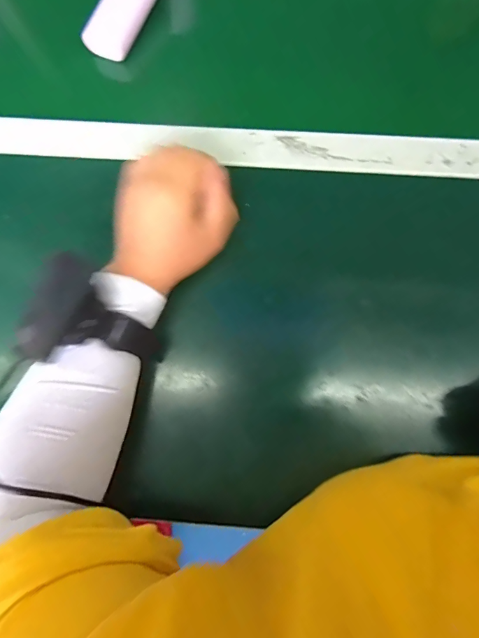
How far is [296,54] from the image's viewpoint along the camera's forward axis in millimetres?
697

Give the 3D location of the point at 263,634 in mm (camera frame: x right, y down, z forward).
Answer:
(10, 118, 159)

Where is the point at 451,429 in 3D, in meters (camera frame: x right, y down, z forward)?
(0.167, 0.085, 0.307)

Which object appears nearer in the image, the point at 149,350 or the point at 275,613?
the point at 275,613

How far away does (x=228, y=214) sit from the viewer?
0.317 metres

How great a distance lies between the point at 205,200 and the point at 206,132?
106mm

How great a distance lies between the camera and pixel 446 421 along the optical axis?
31.0 centimetres

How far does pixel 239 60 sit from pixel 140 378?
0.703 metres

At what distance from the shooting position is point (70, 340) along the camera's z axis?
26.9 centimetres

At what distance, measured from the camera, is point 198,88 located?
0.789 metres

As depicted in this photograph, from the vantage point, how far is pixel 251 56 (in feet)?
2.371

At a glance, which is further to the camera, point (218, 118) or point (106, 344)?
point (218, 118)

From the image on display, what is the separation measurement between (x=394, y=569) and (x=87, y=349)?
21.7 centimetres

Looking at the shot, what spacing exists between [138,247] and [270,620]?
230mm

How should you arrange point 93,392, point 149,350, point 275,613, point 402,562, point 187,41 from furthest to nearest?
point 187,41, point 149,350, point 93,392, point 402,562, point 275,613

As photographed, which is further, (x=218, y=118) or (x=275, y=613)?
(x=218, y=118)

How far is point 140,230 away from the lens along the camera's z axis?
290 millimetres

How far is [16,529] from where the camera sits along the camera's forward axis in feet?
0.774

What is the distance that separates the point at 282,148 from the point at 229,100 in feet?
1.795

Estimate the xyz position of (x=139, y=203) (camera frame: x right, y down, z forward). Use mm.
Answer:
(-74, -87, 288)

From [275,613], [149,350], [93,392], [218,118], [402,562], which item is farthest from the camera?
[218,118]

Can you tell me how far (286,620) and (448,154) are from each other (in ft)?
1.217

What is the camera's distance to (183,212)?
293 mm
